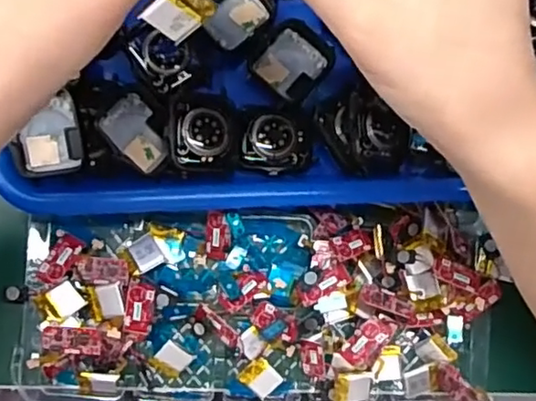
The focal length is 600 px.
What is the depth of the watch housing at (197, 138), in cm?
30.9
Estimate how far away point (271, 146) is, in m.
0.317
